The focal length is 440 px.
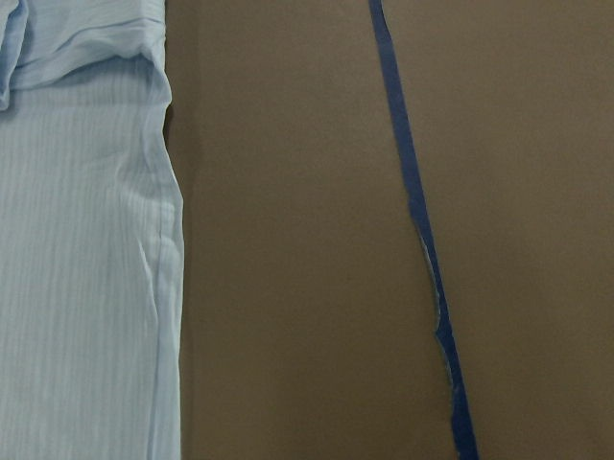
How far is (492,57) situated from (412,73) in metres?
0.050

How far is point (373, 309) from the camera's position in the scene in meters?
0.230

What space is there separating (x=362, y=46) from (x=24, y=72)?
218 millimetres

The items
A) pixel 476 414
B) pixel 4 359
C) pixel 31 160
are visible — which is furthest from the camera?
pixel 31 160

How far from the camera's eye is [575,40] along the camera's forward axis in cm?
26.9

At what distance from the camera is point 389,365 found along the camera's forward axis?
0.726ft

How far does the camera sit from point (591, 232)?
0.234 metres

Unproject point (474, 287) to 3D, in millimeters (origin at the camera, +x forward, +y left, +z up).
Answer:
(230, -86, -30)

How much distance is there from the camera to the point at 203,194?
0.256m

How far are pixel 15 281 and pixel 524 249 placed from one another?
0.912 feet

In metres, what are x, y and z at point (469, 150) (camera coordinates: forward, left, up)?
(0.252, -0.092, 0.044)

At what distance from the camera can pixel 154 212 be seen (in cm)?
25.3

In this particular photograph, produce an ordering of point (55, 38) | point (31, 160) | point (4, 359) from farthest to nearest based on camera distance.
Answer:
point (55, 38) → point (31, 160) → point (4, 359)

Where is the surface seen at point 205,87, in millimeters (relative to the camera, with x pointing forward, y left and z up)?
(278, 64, 88)

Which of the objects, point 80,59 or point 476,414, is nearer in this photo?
point 476,414

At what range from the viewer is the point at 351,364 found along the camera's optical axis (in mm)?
223

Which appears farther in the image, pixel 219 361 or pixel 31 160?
pixel 31 160

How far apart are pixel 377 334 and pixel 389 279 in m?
0.029

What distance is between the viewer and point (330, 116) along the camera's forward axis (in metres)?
0.265

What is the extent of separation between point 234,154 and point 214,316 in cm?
9.5

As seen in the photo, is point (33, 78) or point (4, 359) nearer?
point (4, 359)

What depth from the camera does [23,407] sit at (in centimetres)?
22.6
